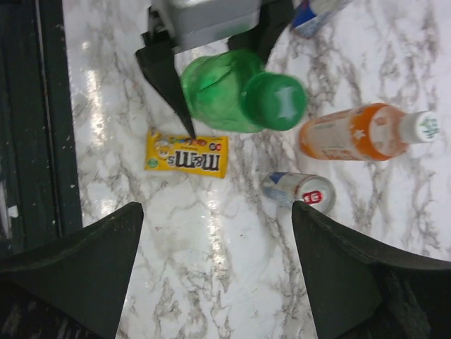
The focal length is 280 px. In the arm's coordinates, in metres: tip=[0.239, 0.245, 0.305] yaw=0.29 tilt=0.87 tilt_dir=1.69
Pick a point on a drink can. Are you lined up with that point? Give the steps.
Drink can: at (284, 187)
Spot straight below the gripper: (186, 180)
Gap right in the image ≈ 0.123 m
Gap up in the image ≈ -0.007 m
Image right, in the arm's axes = (cos(yaw), sin(yaw)) = (cos(0.29), sin(0.29)) = (0.958, 0.286)
Image up, in the arm's axes = (-sin(yaw), cos(yaw)) = (-0.286, 0.958)
Move = gap right × image right + gap up × image up = 0.123 × (0.958, 0.286) + (-0.007) × (-0.286, 0.958) = (0.120, 0.028) m
Goal = tip + move = (0.239, 0.245) + (0.120, 0.028) = (0.359, 0.273) m
Length of the move = √(0.120² + 0.028²) = 0.123 m
Lined up (within 0.02 m)? 0.123 ≥ 0.02, so no
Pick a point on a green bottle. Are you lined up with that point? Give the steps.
Green bottle: at (232, 95)
Spot straight below the gripper: (186, 180)
Gap right in the image ≈ 0.015 m
Gap up in the image ≈ 0.067 m
Image right, in the arm's axes = (cos(yaw), sin(yaw)) = (cos(0.29), sin(0.29)) = (0.958, 0.286)
Image up, in the arm's axes = (-sin(yaw), cos(yaw)) = (-0.286, 0.958)
Move = gap right × image right + gap up × image up = 0.015 × (0.958, 0.286) + 0.067 × (-0.286, 0.958) = (-0.005, 0.068) m
Goal = tip + move = (0.239, 0.245) + (-0.005, 0.068) = (0.234, 0.313) m
Length of the move = √((-0.005)² + 0.068²) = 0.068 m
Lined up (within 0.02 m)? 0.068 ≥ 0.02, so no
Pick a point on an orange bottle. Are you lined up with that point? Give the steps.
Orange bottle: at (376, 131)
Spot straight below the gripper: (186, 180)
Gap right in the image ≈ 0.190 m
Gap up in the image ≈ 0.057 m
Image right, in the arm's axes = (cos(yaw), sin(yaw)) = (cos(0.29), sin(0.29)) = (0.958, 0.286)
Image up, in the arm's axes = (-sin(yaw), cos(yaw)) = (-0.286, 0.958)
Move = gap right × image right + gap up × image up = 0.190 × (0.958, 0.286) + 0.057 × (-0.286, 0.958) = (0.166, 0.109) m
Goal = tip + move = (0.239, 0.245) + (0.166, 0.109) = (0.405, 0.354) m
Length of the move = √(0.166² + 0.109²) = 0.199 m
Lined up (within 0.02 m)? 0.199 ≥ 0.02, so no
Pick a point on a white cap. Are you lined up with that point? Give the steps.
White cap: at (420, 126)
Spot straight below the gripper: (186, 180)
Gap right in the image ≈ 0.200 m
Gap up in the image ≈ 0.056 m
Image right, in the arm's axes = (cos(yaw), sin(yaw)) = (cos(0.29), sin(0.29)) = (0.958, 0.286)
Image up, in the arm's axes = (-sin(yaw), cos(yaw)) = (-0.286, 0.958)
Move = gap right × image right + gap up × image up = 0.200 × (0.958, 0.286) + 0.056 × (-0.286, 0.958) = (0.176, 0.111) m
Goal = tip + move = (0.239, 0.245) + (0.176, 0.111) = (0.415, 0.356) m
Length of the move = √(0.176² + 0.111²) = 0.208 m
Lined up (within 0.02 m)? 0.208 ≥ 0.02, so no
